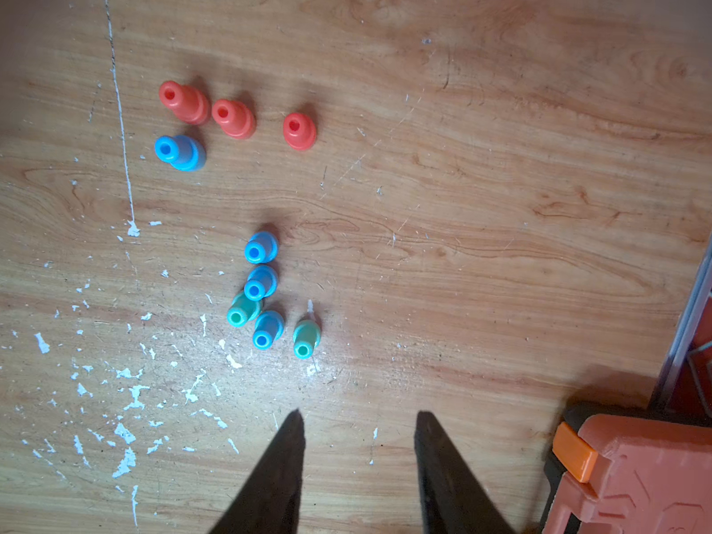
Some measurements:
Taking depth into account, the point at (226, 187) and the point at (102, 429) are 26.4 cm apart.
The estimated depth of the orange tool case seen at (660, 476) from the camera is 27.7 cm.
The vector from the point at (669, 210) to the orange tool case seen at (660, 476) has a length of 23.3 cm.
